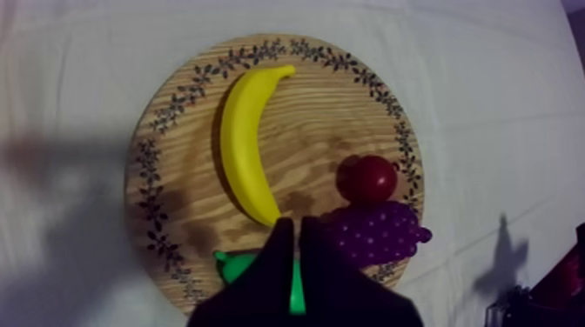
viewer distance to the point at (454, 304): 16 inches.
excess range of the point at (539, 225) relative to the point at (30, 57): 10 inches.
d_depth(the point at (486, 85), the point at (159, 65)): 7 inches.
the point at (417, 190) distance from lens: 15 inches.
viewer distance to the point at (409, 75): 17 inches.
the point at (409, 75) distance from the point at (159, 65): 12 inches.
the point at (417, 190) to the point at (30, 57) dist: 18 inches.
